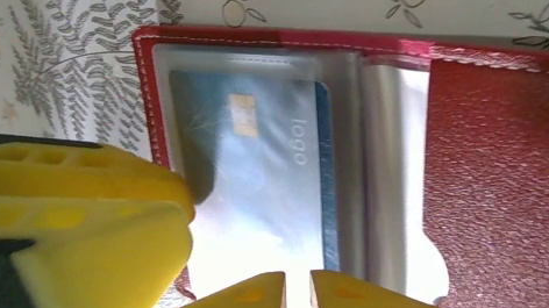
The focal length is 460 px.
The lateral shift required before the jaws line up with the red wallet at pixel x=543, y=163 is 1.8 inches right.
